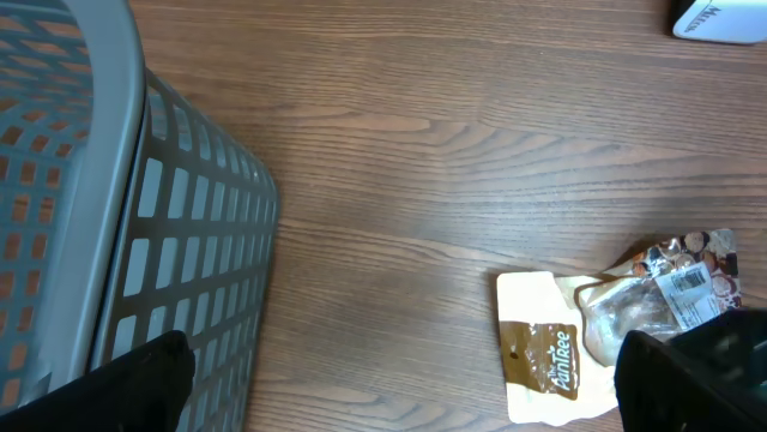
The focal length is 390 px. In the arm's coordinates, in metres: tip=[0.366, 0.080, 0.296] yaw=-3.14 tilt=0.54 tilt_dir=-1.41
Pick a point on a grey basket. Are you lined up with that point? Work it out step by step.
Grey basket: at (139, 199)
Spot straight below the gripper: (411, 273)
Offset right in the image ≈ -0.111 m
Offset up in the image ≈ 0.045 m
Image right, in the arm's axes = (cos(yaw), sin(yaw)) = (cos(-3.14), sin(-3.14)) = (-1.000, -0.002)
Image up, in the arm's axes = (-sin(yaw), cos(yaw)) = (0.002, -1.000)
Move = offset right × image right + offset up × image up = -0.111 × (-1.000, -0.002) + 0.045 × (0.002, -1.000) = (0.111, -0.045) m
New position = tip + move = (0.366, 0.080) + (0.111, -0.045) = (0.477, 0.035) m
Length of the move = √(0.111² + (-0.045)²) = 0.120 m
Lined up (within 0.02 m)? 0.120 ≥ 0.02, so no
